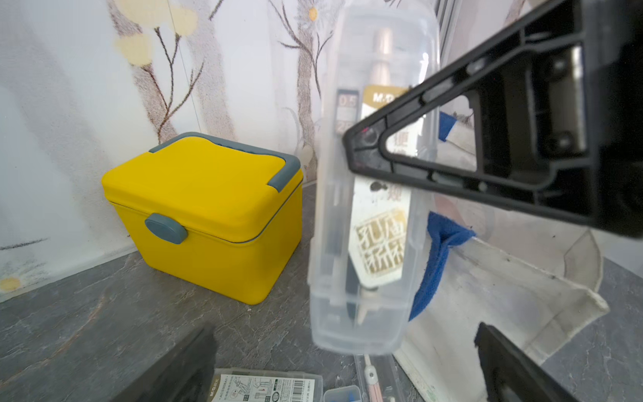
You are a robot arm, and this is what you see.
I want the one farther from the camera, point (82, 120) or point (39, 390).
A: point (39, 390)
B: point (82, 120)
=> B
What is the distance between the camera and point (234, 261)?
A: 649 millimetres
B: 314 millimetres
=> B
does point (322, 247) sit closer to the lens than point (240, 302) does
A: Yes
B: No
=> A
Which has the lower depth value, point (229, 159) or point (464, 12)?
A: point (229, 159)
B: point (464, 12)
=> A
